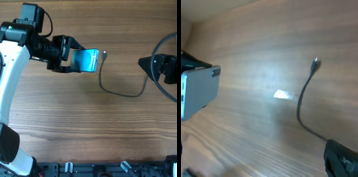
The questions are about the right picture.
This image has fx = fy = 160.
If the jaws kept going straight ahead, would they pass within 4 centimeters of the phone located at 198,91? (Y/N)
N
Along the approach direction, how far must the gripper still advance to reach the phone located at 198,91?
Still 13.8 centimeters.
